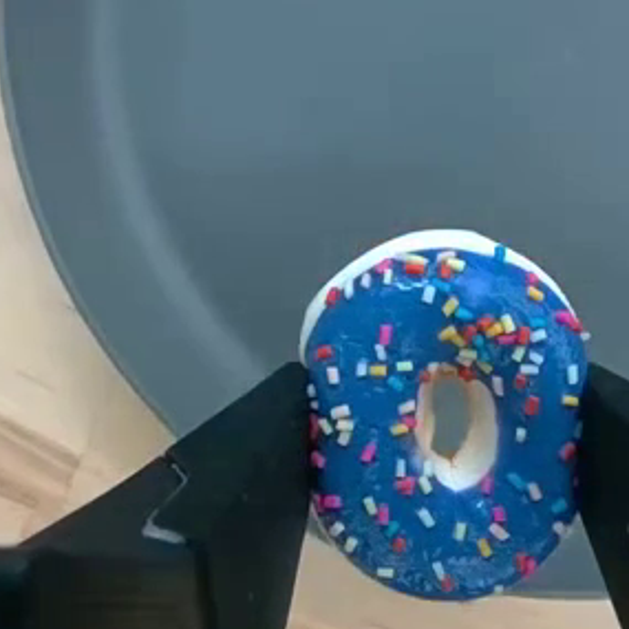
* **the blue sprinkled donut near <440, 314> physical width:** 4 centimetres
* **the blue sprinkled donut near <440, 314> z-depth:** 10 centimetres
